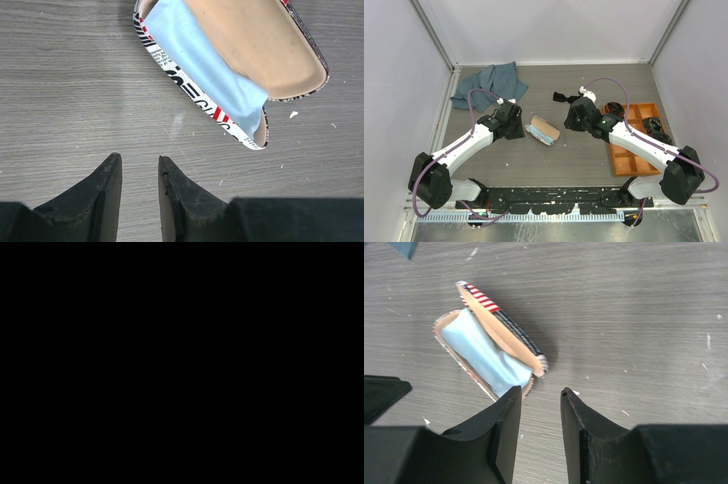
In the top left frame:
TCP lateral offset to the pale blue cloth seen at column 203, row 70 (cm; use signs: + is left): -5.1
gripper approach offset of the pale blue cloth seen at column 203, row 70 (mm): 89
